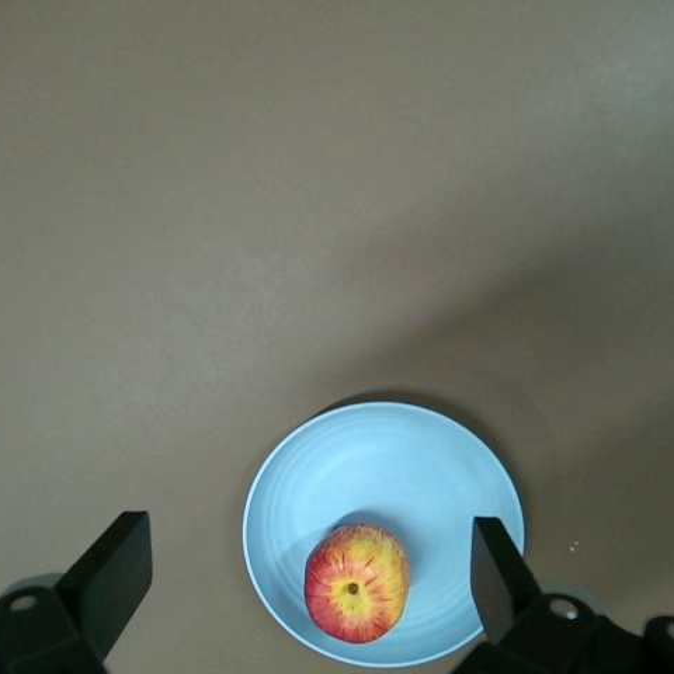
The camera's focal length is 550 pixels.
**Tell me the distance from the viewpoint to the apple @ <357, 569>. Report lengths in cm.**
About 35 centimetres

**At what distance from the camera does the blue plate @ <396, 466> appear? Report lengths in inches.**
About 16 inches

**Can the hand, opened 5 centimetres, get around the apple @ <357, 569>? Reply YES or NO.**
NO

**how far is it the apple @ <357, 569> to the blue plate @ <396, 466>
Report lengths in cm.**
About 8 centimetres

